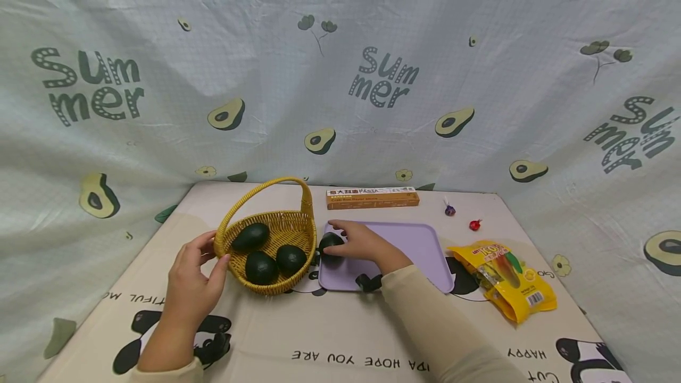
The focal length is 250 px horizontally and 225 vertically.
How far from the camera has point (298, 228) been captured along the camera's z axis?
66.0 cm

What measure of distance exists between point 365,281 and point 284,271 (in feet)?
0.57

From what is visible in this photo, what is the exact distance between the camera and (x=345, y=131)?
702 millimetres

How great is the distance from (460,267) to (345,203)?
350 millimetres

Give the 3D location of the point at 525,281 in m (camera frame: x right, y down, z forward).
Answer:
(0.384, 0.210, 0.535)

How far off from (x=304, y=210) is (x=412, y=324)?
0.34 metres

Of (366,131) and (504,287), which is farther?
(366,131)

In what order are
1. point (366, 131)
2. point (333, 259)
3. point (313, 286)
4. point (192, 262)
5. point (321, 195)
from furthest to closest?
1. point (321, 195)
2. point (366, 131)
3. point (333, 259)
4. point (313, 286)
5. point (192, 262)

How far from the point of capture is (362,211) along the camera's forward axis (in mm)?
728

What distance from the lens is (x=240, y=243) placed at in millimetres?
578

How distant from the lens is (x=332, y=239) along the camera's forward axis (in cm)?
59.3

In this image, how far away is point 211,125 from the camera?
0.63 meters

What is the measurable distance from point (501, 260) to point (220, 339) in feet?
1.91

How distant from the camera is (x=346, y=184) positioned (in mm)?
846

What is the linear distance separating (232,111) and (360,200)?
0.42m

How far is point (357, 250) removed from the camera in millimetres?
491

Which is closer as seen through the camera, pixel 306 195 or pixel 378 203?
pixel 306 195

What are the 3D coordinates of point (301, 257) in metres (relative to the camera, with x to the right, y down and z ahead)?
(-0.090, 0.157, 0.547)

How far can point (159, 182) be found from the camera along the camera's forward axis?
24.55 inches

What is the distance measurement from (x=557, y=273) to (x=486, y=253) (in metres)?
0.18

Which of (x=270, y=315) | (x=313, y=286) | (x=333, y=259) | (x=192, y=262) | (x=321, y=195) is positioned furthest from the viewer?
(x=321, y=195)

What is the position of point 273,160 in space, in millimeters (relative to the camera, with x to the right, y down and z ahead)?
(-213, -106, 777)
